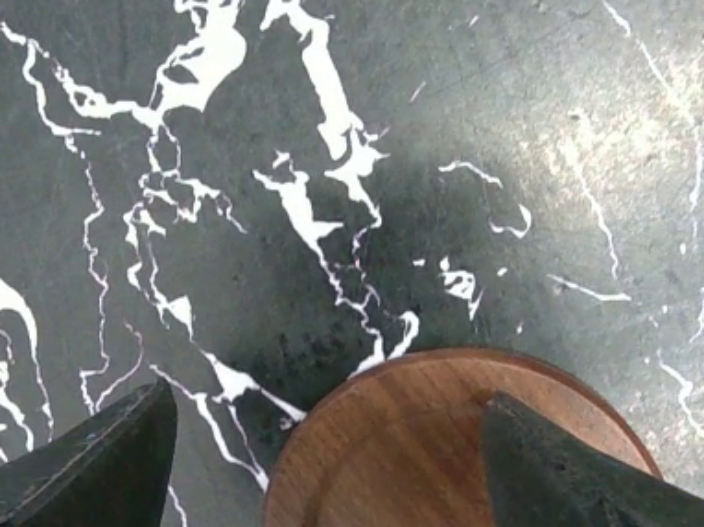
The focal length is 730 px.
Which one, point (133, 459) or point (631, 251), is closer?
point (133, 459)

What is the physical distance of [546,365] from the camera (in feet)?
0.49

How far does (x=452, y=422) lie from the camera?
14.9cm

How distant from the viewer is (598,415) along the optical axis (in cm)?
14.2

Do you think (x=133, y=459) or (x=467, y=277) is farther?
(x=467, y=277)

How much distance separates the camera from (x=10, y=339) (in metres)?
0.17

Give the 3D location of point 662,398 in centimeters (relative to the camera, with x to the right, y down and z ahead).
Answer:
(6.5, 2.9, 15.2)

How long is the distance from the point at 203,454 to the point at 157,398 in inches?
1.33

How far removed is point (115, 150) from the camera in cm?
16.6

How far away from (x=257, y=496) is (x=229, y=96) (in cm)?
9.2

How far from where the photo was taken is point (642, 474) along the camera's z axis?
0.10m

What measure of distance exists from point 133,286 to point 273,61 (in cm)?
6.0

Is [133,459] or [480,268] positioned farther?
[480,268]

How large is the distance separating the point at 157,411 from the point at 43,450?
0.108ft

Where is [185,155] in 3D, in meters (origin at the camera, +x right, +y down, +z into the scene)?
(-0.038, -0.024, 0.164)

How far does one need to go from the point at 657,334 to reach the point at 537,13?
70 millimetres

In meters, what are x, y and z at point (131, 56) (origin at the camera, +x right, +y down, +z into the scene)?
(-0.050, -0.046, 0.165)

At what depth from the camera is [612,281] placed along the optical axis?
0.499ft

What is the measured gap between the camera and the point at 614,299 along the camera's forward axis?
0.499ft

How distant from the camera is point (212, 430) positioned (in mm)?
167
